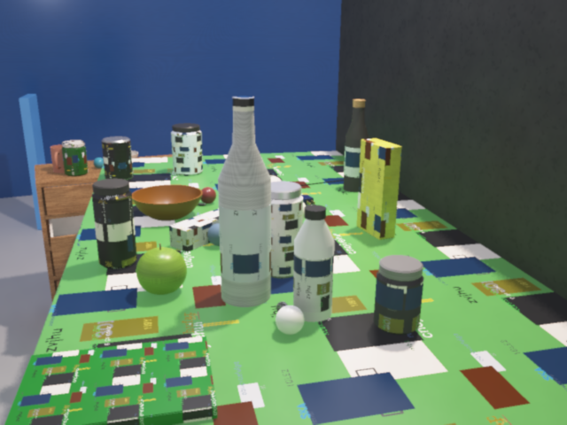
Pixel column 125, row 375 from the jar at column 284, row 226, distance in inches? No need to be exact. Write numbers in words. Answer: Fourteen inches
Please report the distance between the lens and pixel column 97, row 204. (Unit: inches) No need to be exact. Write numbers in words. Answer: Thirty-five inches
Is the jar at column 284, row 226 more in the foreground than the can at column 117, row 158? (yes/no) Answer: Yes
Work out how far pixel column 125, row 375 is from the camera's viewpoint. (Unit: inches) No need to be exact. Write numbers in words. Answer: Twenty-four inches
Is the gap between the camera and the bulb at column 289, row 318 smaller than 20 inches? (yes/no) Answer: No
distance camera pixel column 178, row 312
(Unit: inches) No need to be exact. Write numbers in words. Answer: Thirty-one inches
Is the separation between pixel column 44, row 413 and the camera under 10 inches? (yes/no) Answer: No
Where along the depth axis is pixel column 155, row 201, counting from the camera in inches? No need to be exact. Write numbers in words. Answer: Forty-eight inches
